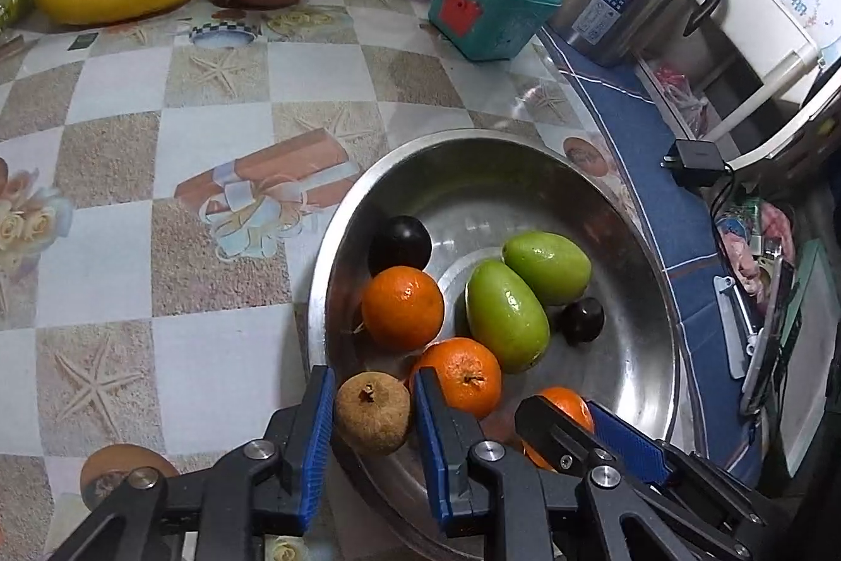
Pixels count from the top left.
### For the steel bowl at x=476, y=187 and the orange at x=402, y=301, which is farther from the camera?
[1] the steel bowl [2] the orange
[1]

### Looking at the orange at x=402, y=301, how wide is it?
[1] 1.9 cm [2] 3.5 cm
[2]

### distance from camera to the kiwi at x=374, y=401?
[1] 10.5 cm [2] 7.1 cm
[1]

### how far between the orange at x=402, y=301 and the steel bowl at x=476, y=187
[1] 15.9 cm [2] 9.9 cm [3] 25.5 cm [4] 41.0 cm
[2]

